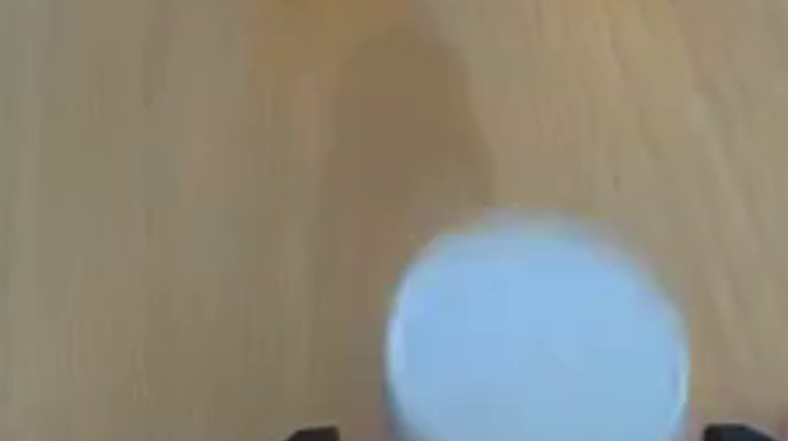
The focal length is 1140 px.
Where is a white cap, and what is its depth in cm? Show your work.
Pixel: (537, 351)
Edge pixels: (386, 378), (684, 378)
Size in the image = 684 - 386 = 298 px
Actual size ~ 2.6 cm
Distance from the camera = focal length * actual size / size in the image = 1140 * 2.6 / 298 = 9.9 cm
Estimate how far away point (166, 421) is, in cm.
15.0
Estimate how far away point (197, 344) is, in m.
0.154
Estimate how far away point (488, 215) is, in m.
0.166
